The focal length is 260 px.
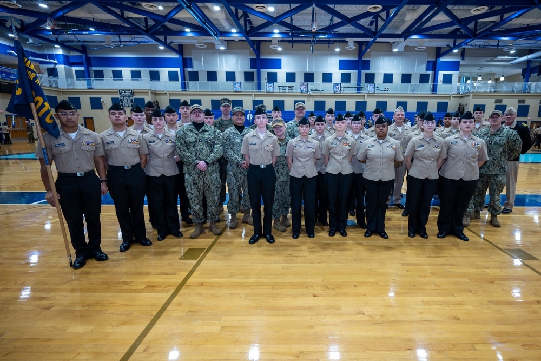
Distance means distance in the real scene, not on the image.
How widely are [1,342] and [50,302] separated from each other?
0.55 metres

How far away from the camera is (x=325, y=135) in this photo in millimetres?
5285

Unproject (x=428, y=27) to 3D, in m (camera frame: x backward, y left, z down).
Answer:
(-17.56, -10.63, -10.28)

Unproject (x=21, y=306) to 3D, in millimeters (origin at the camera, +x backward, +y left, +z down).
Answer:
(-2785, 2648, 1337)

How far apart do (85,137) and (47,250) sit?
206 cm

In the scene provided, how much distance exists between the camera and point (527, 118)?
866 inches

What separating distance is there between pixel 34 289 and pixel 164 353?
2.12m

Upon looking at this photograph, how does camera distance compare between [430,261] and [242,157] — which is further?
[242,157]

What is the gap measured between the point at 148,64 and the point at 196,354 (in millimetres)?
28699

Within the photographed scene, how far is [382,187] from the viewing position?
4.24m

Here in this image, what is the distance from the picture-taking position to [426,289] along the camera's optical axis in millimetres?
2988

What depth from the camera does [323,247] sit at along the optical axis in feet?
13.3

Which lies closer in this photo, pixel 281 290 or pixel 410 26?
pixel 281 290

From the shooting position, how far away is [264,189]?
13.4 feet

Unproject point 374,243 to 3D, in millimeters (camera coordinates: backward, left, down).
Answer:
(-4168, -1651, 1009)

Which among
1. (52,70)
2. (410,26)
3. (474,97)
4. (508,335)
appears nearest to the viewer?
(508,335)

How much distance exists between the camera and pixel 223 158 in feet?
16.7

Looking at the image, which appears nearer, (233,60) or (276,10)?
(276,10)

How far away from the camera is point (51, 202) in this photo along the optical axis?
3.36 metres

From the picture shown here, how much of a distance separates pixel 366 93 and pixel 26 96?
22.8 m

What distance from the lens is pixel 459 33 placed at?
2209 cm

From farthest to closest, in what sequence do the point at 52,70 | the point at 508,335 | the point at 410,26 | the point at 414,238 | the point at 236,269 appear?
the point at 52,70, the point at 410,26, the point at 414,238, the point at 236,269, the point at 508,335

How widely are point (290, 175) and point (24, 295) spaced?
12.0 ft
